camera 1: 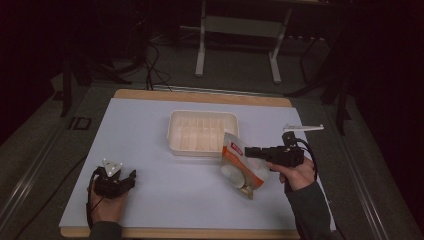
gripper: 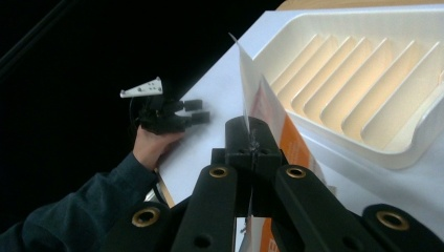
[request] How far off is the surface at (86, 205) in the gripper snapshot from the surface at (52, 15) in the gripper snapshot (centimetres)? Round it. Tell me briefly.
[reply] Somewhere around 89cm.
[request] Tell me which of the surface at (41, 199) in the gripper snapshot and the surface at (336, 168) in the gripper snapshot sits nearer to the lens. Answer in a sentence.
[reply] It looks like the surface at (336, 168) in the gripper snapshot is nearer.
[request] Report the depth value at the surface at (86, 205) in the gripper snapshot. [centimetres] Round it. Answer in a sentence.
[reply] I'd estimate 43cm.
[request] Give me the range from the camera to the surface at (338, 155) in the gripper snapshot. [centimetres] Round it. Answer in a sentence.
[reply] It's about 28cm away.
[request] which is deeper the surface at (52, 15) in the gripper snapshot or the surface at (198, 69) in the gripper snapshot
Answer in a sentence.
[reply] I think the surface at (198, 69) in the gripper snapshot.
